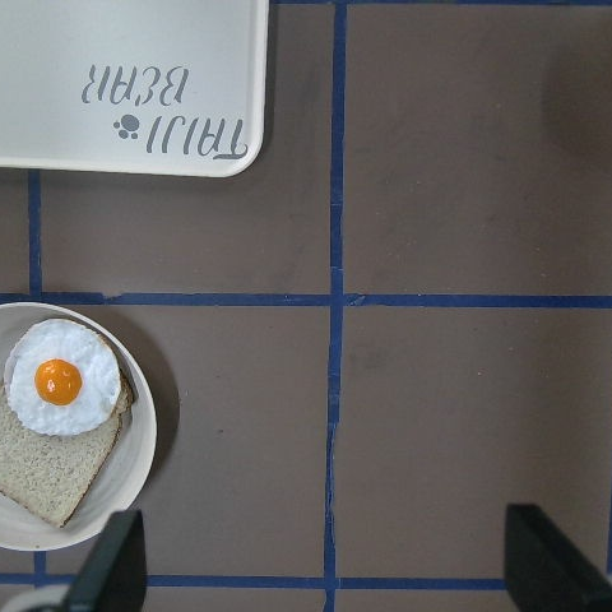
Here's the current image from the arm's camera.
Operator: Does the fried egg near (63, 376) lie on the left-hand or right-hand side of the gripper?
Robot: left
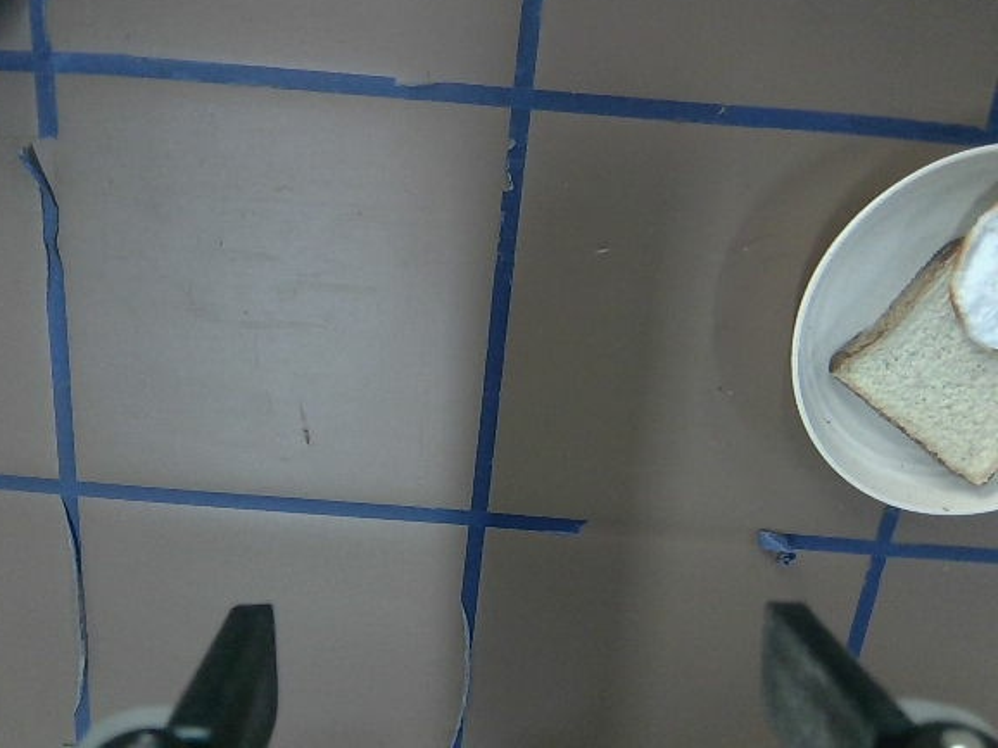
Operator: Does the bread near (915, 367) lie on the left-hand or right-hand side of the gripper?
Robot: right
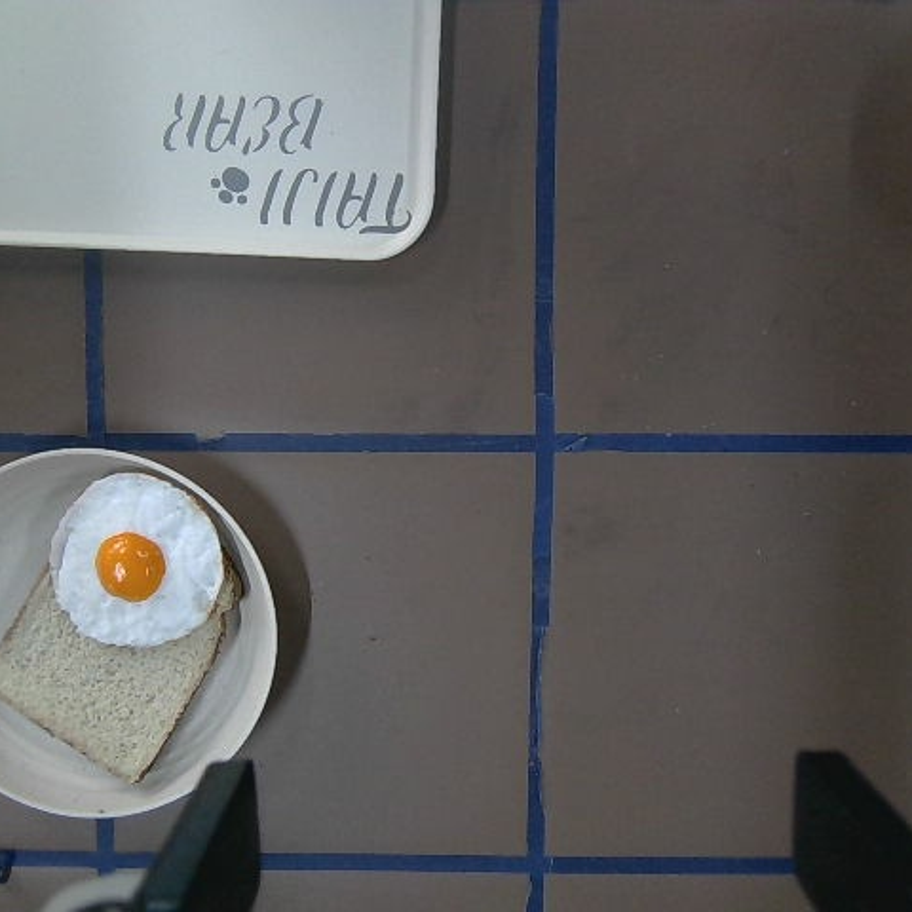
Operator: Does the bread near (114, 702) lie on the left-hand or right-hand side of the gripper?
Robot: left
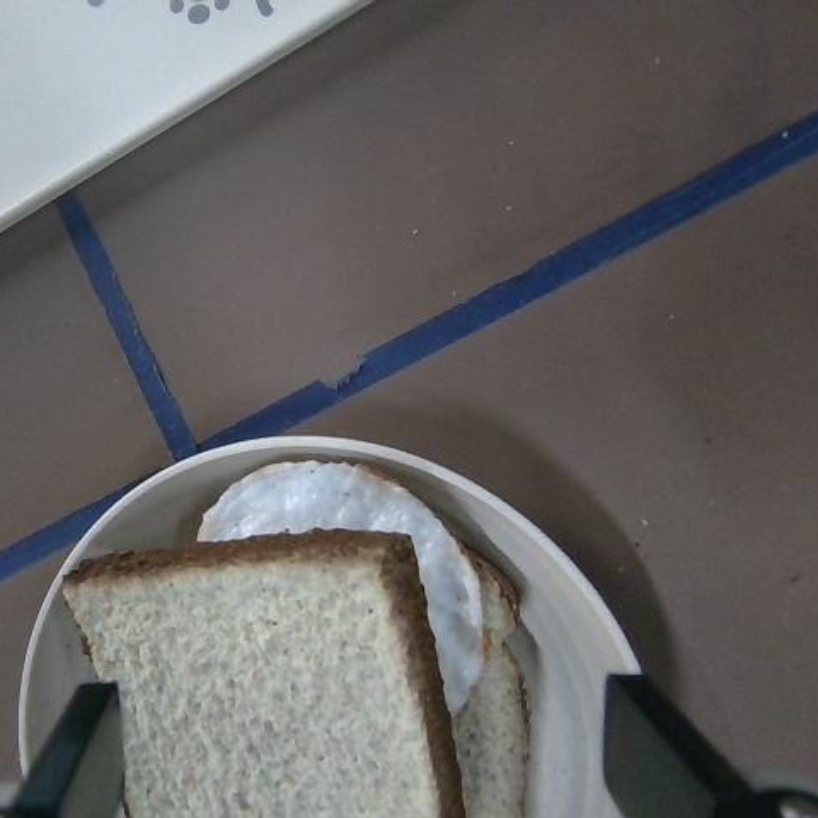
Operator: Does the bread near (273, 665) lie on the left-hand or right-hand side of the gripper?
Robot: left
